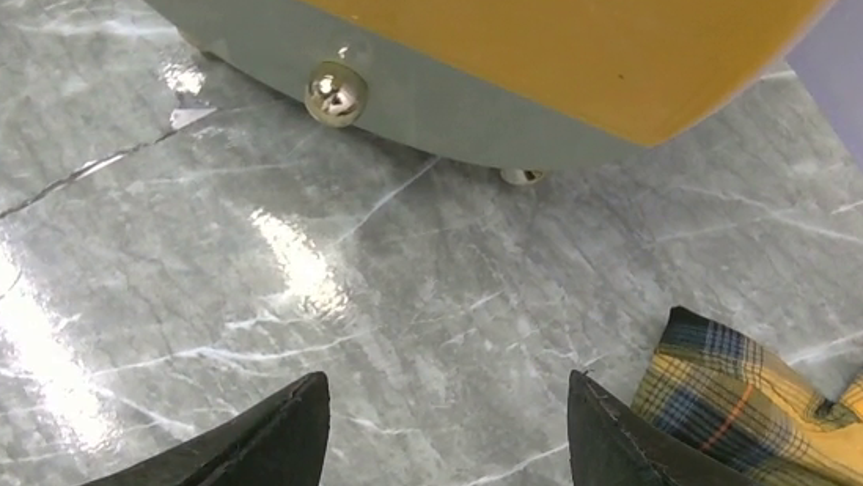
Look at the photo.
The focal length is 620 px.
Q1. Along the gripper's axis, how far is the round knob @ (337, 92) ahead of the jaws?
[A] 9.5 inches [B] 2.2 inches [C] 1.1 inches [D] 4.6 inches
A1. D

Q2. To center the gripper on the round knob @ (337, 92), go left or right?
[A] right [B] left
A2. B

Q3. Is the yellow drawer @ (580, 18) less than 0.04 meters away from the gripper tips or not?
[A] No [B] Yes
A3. A

